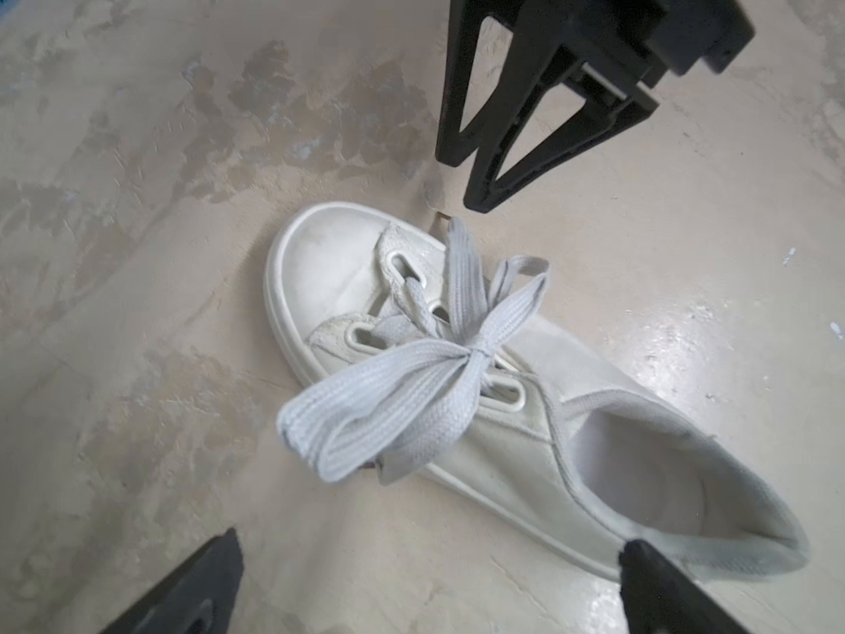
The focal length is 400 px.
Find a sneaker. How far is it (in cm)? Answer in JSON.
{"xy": [457, 391], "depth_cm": 13.9}
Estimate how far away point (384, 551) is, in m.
0.201
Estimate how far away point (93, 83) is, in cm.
26.9
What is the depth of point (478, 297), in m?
0.175
